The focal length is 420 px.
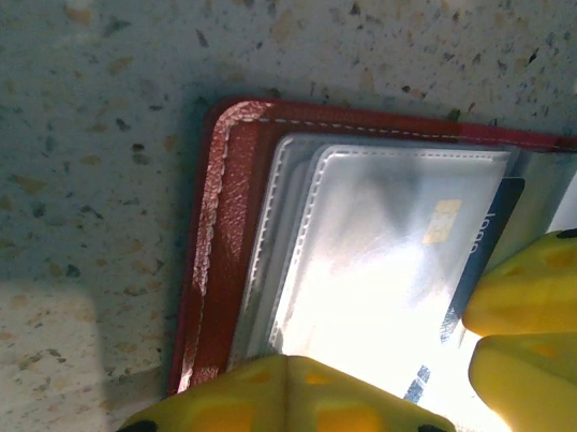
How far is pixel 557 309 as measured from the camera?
0.375 feet

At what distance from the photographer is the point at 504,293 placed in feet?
0.389

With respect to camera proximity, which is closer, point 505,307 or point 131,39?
point 131,39

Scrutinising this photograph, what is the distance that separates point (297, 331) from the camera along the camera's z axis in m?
0.091

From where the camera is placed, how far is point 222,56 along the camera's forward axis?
0.211 feet

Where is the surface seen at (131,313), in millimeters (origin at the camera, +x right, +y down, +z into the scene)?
(-30, 18, 78)

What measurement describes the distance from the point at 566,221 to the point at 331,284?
0.099 metres

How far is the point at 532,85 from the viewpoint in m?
0.104

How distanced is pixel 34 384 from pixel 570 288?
12.8 cm

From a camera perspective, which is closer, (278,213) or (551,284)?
(278,213)

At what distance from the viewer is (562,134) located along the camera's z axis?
12.0cm

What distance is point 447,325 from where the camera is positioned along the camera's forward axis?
0.406 feet

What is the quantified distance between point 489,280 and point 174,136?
9.9 centimetres

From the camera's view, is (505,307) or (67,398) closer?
(67,398)

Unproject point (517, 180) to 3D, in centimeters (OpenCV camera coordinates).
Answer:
(6.1, -0.9, 11.1)

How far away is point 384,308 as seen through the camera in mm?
103

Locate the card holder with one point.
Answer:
(221,236)

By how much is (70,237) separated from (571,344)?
0.336 feet
